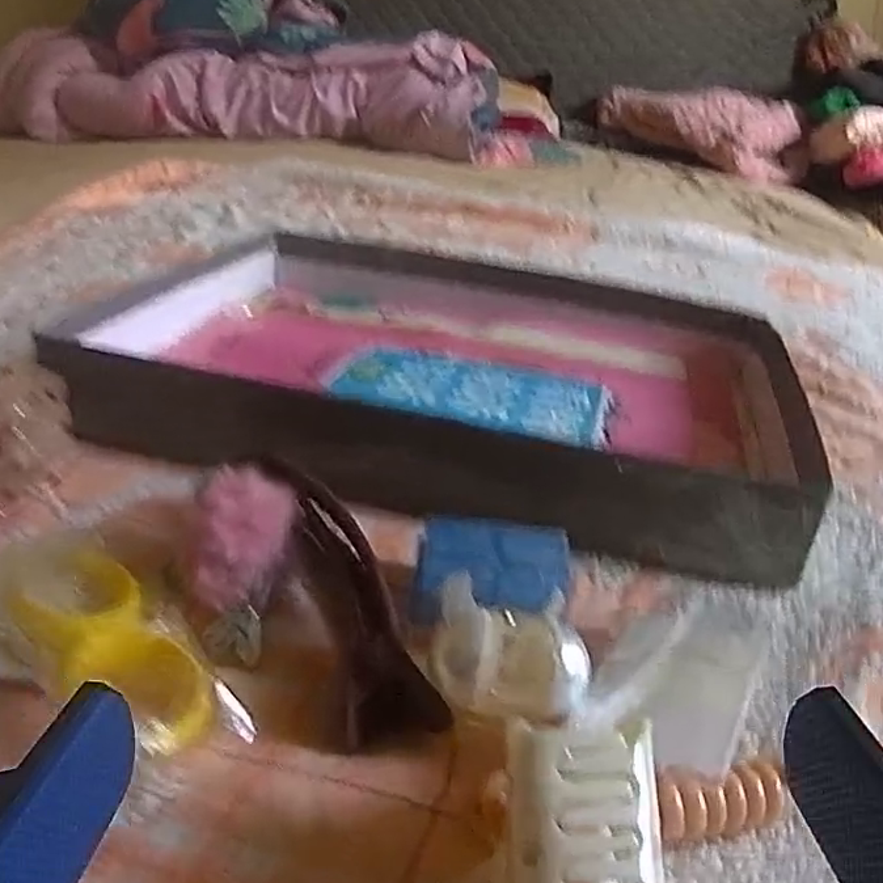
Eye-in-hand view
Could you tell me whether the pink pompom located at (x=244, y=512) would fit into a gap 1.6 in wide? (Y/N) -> Y.
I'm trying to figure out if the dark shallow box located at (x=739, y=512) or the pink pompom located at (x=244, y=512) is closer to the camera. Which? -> The pink pompom.
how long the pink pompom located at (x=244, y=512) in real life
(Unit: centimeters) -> 4.0 cm.
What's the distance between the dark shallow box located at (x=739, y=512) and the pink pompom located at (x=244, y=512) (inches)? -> 5.9 in.
